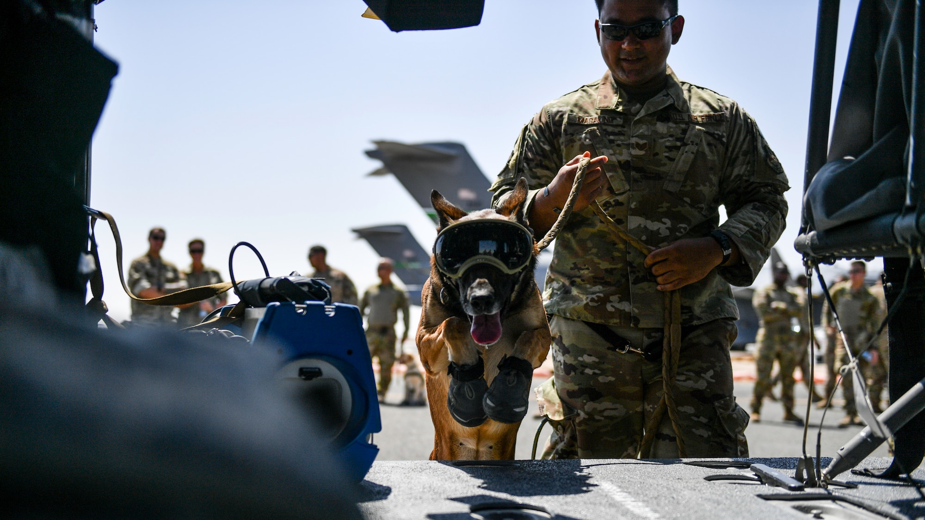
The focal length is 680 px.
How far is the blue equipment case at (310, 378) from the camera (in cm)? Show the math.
Edge pixels: (269, 302), (369, 469)
Physical size ≈ 42.0 cm
Size in pixels = √((369 − 269)² + (469 − 302)²) = 195 px
Depth = focal length × physical size ÷ size in pixels = 680 × 42.0 ÷ 195 = 146.5 cm
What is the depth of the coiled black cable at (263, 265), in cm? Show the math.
Edge pixels: (240, 241), (268, 277)
Physical size ≈ 12.2 cm
Size in pixels = √((268 − 240)² + (277 − 241)²) = 46 px
Depth = focal length × physical size ÷ size in pixels = 680 × 12.2 ÷ 46 = 180.3 cm
